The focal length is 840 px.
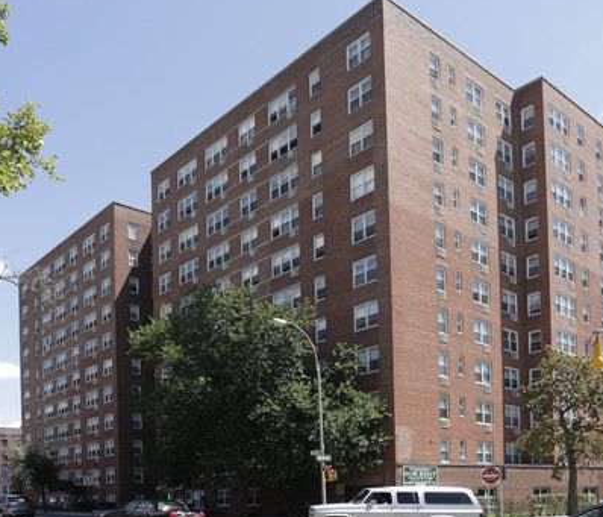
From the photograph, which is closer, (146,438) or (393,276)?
(393,276)

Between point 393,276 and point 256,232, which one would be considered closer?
point 393,276

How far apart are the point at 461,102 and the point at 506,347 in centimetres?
1576

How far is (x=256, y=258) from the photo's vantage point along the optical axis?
56.6m

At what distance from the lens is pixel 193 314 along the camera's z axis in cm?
4724

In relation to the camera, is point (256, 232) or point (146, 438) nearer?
point (256, 232)

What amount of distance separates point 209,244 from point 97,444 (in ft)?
92.4

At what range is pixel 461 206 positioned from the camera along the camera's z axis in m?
50.5

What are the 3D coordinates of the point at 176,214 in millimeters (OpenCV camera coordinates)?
(-10165, -3598, 68749)

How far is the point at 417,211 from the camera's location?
46.9m

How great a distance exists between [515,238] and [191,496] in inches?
1217

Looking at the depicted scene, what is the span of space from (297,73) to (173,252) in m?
20.9

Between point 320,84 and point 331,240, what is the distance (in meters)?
10.1

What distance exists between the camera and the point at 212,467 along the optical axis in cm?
4556

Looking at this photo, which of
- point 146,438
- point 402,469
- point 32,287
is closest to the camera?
point 32,287

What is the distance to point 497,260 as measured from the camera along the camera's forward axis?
5299 cm

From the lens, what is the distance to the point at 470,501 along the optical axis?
2880 centimetres

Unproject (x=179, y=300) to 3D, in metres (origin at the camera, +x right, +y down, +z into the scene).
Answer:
(-9.26, 3.20, 64.63)

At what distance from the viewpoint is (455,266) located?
49194 millimetres

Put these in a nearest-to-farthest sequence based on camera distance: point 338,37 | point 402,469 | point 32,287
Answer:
point 32,287 < point 402,469 < point 338,37

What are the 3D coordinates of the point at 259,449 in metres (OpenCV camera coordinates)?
(-2.12, 9.74, 43.83)

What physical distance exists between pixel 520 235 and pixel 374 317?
15398 mm

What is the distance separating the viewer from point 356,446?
42.7 metres
